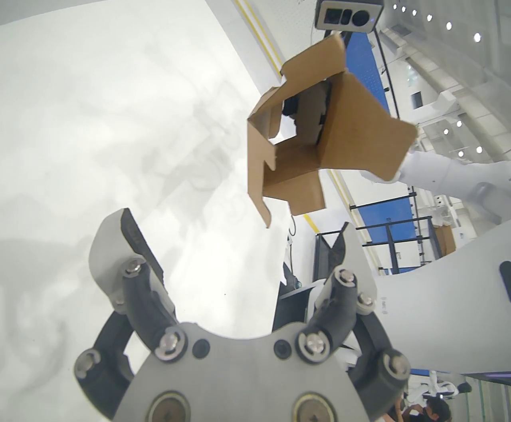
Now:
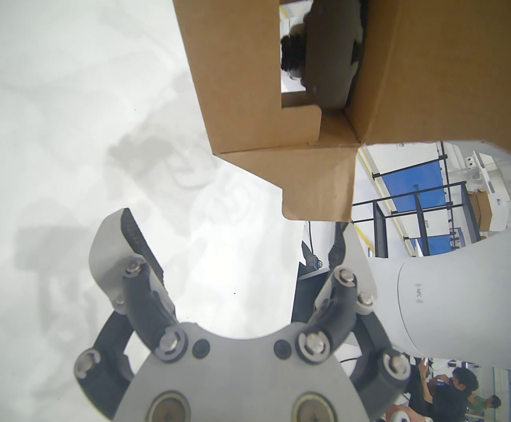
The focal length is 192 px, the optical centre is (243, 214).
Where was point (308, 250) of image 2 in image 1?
[289, 271]
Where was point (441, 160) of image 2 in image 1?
[411, 197]
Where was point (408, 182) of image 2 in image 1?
[381, 215]
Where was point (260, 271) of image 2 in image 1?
[248, 280]
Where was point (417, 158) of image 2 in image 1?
[390, 194]
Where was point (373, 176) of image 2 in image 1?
[350, 207]
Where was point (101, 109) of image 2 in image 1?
[131, 127]
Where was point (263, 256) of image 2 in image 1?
[251, 267]
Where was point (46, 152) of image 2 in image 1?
[86, 156]
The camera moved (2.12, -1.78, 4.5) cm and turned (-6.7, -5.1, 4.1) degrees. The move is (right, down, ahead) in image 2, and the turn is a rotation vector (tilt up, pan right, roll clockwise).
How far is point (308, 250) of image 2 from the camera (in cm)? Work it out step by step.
Match in image 1: (289, 271)
Lens distortion: small
Corrected for the turn = (289, 271) rotated by (6.7, 5.1, -4.1) degrees = (309, 244)
Shift in y = 244 - 250 = -6 px, too small to triangulate
Estimated depth: about 95.5 cm
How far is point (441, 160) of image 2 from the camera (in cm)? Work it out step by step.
Match in image 1: (411, 197)
Lens distortion: too large to triangulate
Estimated depth: about 270.8 cm
